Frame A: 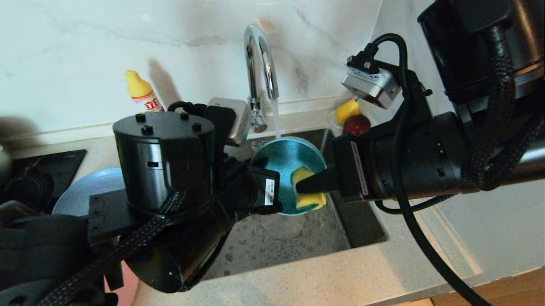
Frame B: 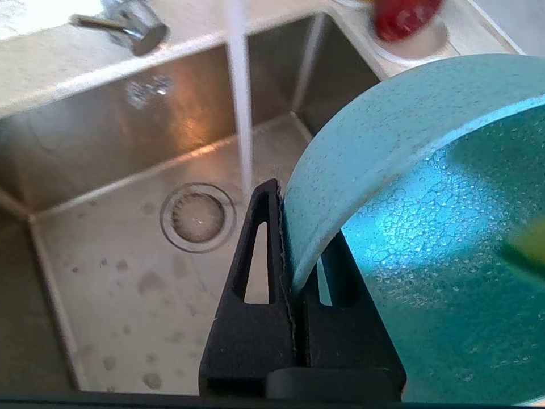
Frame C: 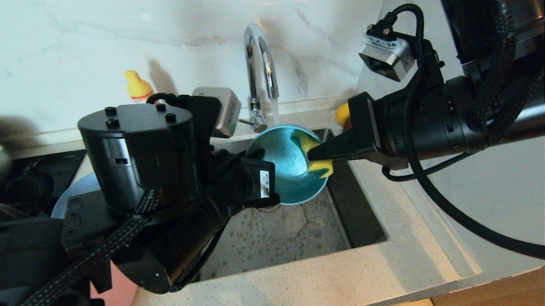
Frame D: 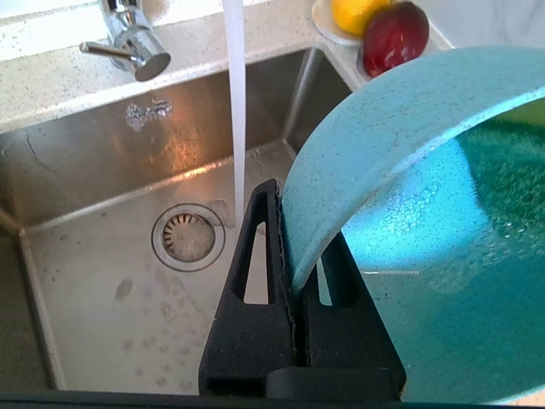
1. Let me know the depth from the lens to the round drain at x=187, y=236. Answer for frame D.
Around 58.2cm
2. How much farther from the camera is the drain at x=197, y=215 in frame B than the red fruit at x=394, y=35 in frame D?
11.8cm
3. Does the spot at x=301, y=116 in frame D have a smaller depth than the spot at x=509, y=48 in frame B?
No
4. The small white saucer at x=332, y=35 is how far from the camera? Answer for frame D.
Around 51.4cm
